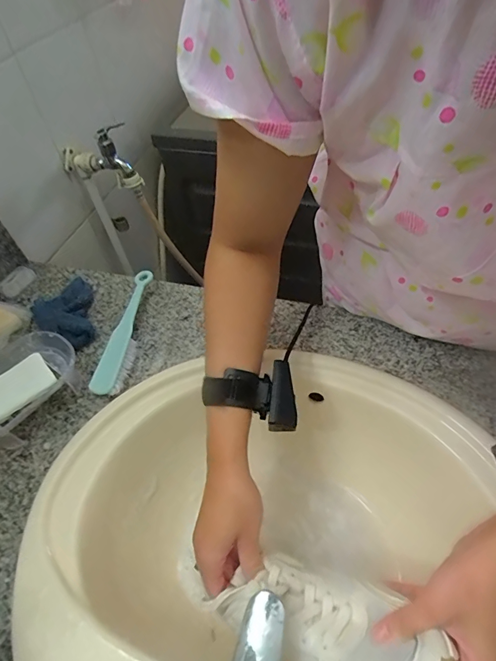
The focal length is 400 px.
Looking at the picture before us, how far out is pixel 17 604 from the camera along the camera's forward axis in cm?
37.5

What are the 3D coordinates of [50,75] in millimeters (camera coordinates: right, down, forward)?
(-371, -480, 745)

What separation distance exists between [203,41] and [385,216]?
6.57 inches

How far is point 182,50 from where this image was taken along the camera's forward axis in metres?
0.255

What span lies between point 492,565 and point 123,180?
0.782m

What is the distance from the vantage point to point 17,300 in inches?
24.69

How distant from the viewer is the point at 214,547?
1.159ft

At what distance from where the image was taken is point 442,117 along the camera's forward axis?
20.9 cm

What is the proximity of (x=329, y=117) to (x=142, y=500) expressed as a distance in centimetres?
46.6

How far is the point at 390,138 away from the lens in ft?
0.833

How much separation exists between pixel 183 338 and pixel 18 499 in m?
0.273

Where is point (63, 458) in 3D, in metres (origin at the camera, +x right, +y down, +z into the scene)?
(-0.214, 0.149, 0.459)

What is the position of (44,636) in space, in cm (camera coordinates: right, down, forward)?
(-18.1, 27.2, 35.2)

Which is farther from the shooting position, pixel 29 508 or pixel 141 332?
pixel 141 332

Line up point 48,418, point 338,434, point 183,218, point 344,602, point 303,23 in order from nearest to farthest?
point 303,23
point 344,602
point 48,418
point 338,434
point 183,218

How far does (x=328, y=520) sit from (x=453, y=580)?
224mm

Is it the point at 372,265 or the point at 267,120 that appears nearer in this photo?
the point at 267,120

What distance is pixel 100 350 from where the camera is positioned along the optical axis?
1.849 feet

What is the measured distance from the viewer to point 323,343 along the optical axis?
54.4cm

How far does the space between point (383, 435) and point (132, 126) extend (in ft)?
3.008

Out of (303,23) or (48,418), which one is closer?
(303,23)

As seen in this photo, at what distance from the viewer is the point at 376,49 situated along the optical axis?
0.207 meters

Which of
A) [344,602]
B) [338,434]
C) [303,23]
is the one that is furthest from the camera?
[338,434]
